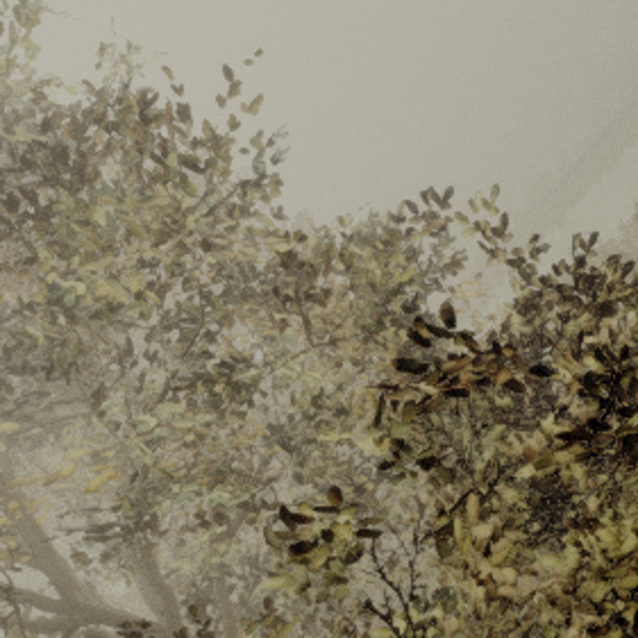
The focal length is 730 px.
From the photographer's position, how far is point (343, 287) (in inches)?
236

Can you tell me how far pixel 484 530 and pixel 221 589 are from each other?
20.5 ft

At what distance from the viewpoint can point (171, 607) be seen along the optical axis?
7.71 m

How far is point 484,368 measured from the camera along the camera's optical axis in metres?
2.88

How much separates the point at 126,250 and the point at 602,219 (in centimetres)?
3347

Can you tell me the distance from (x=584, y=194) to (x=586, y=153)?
623cm

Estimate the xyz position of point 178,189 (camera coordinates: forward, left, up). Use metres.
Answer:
(5.76, 0.92, 0.84)

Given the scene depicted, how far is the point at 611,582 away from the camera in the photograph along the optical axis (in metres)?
3.42

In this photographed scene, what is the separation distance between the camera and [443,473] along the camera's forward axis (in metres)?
3.24

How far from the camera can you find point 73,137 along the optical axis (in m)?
5.57

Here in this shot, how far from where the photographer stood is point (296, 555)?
8.91ft

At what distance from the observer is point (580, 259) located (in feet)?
19.0

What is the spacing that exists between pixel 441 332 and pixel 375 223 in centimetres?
629

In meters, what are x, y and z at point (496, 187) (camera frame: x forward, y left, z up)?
(5.59, -1.36, 0.95)

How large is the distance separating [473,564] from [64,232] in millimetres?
3790
